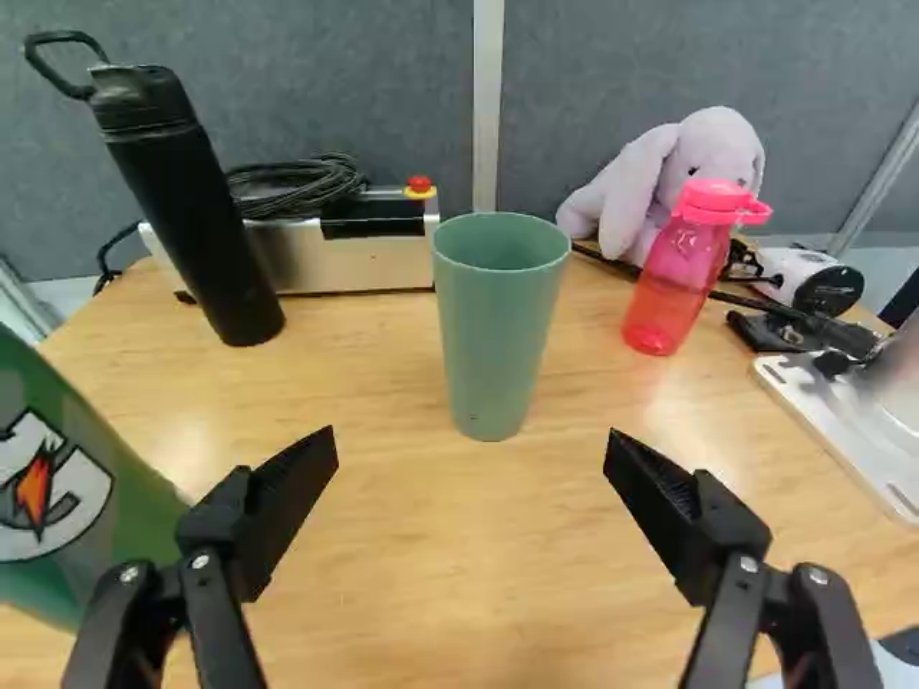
Q: Give me the depth of the wood-grain worktop. Answer in millimetres. Reply in plain English.
A: That's 225 mm.
Q: Hey, how wide's the green cup? Answer in millimetres. Reply in plain English.
A: About 74 mm, judging by the image.
Q: Distance of the translucent pink bottle near column 682, row 280 from the lens? Answer in millimetres. Reply in plain English.
A: I'd say 328 mm.
Q: how long is the green cup
Answer in millimetres. Reply in plain English.
A: Maybe 176 mm.
Q: Taking depth into account, what's the distance between the plush lilac toy and the rounded green bottle near column 85, row 494? Answer in millimetres. Reply in plain English.
A: roughly 575 mm
Q: What's the distance between the translucent pink bottle near column 682, row 280 and the matte black cylindrical bottle near column 196, row 216? Answer in millimetres. Reply in plain English.
A: ~457 mm
